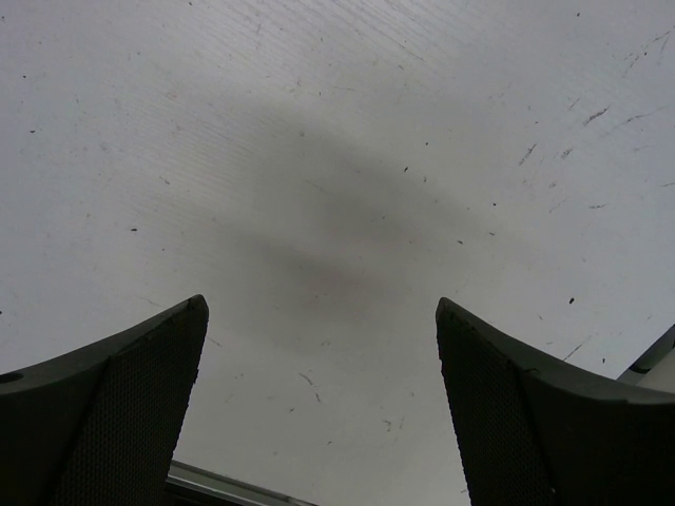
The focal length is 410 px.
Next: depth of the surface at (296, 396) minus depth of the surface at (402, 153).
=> 8.8 cm
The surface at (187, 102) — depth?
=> 23.9 cm
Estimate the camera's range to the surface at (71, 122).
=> 24.2 cm
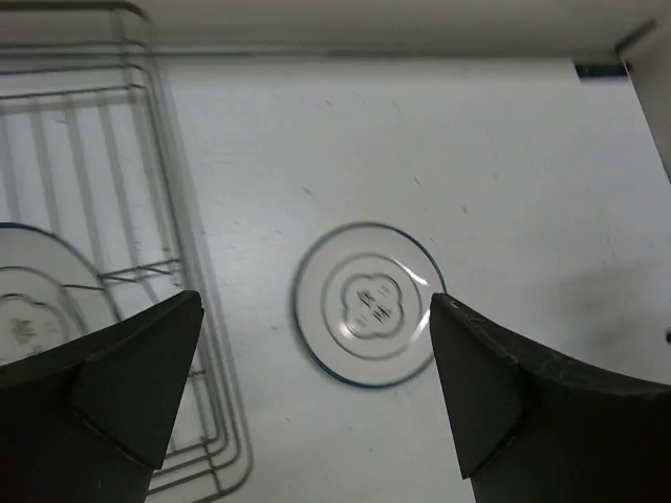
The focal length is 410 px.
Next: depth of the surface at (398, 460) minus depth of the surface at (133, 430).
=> 33.5 cm
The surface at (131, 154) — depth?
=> 42.8 cm
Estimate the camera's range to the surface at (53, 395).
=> 7.2 cm
